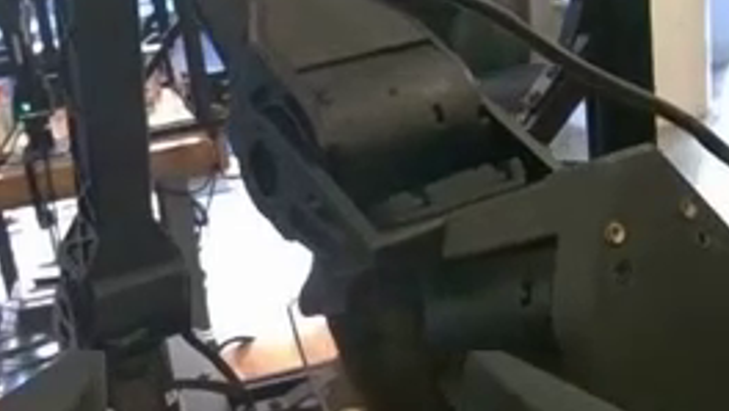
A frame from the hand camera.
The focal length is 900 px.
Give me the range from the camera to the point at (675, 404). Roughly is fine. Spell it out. eight inches
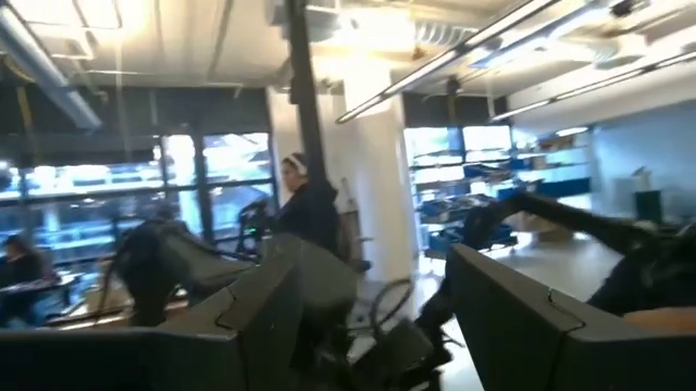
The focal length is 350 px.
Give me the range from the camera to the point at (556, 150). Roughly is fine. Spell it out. one hundred ninety-three inches
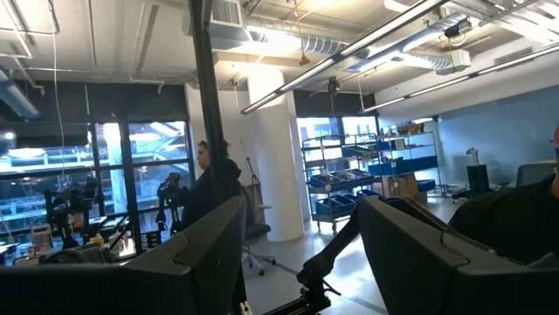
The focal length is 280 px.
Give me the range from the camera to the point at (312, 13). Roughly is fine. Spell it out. one hundred thirty inches
